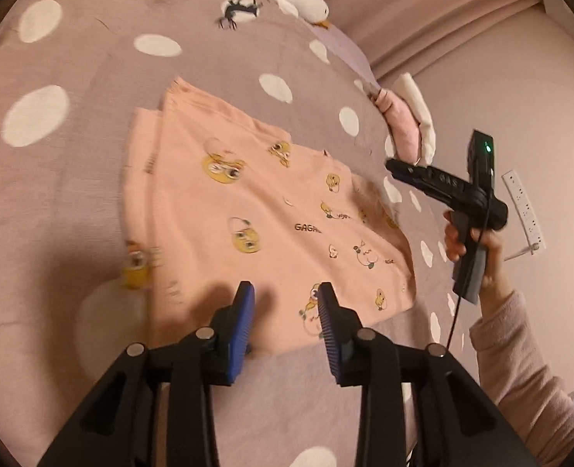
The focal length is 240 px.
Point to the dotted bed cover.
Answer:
(76,193)

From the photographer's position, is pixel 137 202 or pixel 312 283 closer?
pixel 137 202

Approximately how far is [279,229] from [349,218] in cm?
12.5

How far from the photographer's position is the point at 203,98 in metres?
0.210

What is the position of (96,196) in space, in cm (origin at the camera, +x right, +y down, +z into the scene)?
(-12.2, -2.3, 11.5)

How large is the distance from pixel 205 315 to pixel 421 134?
2.170 ft

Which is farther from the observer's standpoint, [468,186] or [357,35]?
[357,35]

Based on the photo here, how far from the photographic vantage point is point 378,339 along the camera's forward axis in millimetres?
74

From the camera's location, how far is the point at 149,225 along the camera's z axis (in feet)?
0.418

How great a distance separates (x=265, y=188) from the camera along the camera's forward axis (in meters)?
0.212

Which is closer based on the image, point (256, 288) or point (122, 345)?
point (122, 345)

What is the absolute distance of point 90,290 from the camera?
0.312 feet

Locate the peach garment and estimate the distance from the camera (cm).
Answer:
(258, 208), 19.1 cm

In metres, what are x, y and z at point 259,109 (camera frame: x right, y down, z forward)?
(-0.036, -0.162, 0.279)

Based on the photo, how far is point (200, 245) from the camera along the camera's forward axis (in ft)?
0.478

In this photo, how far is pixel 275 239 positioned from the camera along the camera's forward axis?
0.188 m

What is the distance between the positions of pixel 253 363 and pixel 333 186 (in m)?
0.238

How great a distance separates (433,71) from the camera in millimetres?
1031

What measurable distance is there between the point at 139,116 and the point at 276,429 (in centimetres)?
26.0
